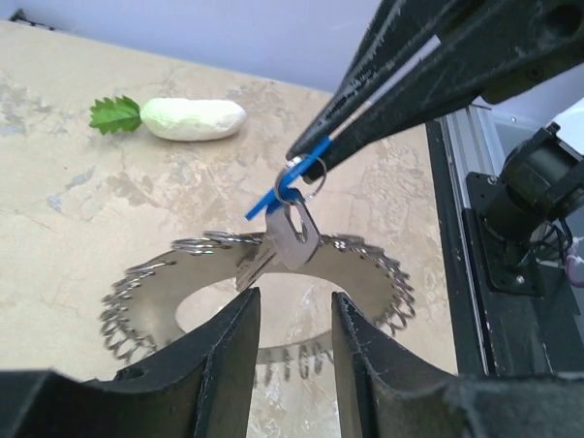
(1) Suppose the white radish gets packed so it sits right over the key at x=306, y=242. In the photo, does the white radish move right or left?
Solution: Right.
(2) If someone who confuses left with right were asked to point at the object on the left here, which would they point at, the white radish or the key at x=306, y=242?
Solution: The key.
